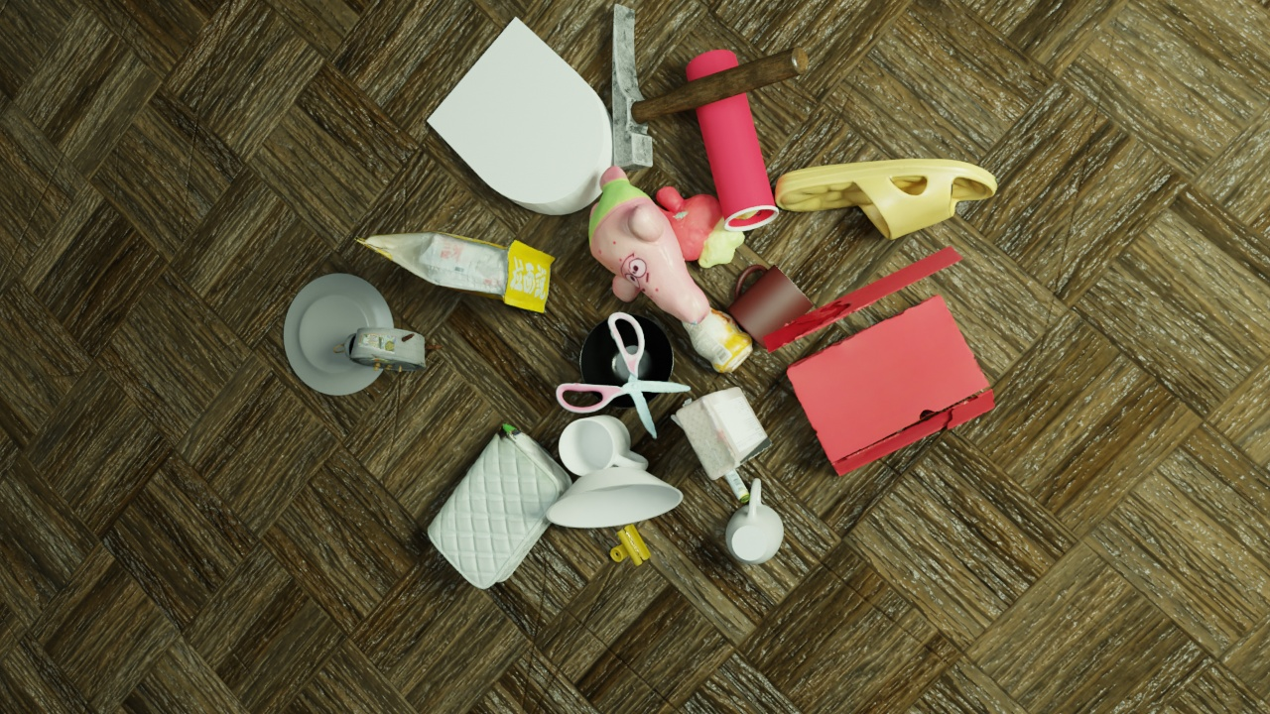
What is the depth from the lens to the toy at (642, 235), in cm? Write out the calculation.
Edge pixels: (609, 167), (688, 323)
True span across the view ≈ 22.3 cm
Apparent span = √((688 - 609)² + (323 - 167)²) = 175 px
Focal length ≈ 910 px
Distance = focal length · true span / apparent span = 910 · 22.3 / 175 = 116.0 cm
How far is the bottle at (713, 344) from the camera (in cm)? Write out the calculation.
Edge pixels: (684, 322), (732, 371)
True span across the view ≈ 8.9 cm
Apparent span = √((732 - 684)² + (371 - 322)²) = 69 px
Distance = focal length · true span / apparent span = 910 · 8.9 / 69 = 117.4 cm
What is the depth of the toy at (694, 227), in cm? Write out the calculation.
Edge pixels: (670, 186), (709, 267)
True span across the view ≈ 11.9 cm
Apparent span = √((709 - 670)² + (267 - 186)²) = 90 px
Distance = focal length · true span / apparent span = 910 · 11.9 / 90 = 120.3 cm
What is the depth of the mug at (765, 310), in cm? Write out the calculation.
Edge pixels: (745, 268), (793, 321)
True span across the view ≈ 9.1 cm
Apparent span = √((793 - 745)² + (321 - 268)²) = 72 px
Distance = focal length · true span / apparent span = 910 · 9.1 / 72 = 115.0 cm
